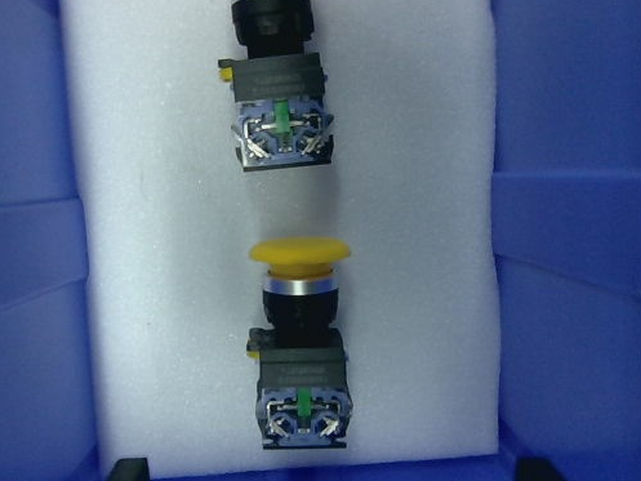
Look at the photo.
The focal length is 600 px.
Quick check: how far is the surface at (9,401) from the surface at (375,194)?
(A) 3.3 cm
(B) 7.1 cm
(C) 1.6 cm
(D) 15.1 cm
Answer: D
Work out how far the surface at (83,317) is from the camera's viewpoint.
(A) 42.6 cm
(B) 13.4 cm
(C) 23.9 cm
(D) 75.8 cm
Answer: C
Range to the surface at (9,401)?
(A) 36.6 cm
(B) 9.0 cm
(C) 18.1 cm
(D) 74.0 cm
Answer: C
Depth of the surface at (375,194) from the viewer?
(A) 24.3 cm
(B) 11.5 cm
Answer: A
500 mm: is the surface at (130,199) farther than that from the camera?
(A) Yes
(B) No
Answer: B
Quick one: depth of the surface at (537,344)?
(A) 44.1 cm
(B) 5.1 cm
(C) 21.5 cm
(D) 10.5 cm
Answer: C
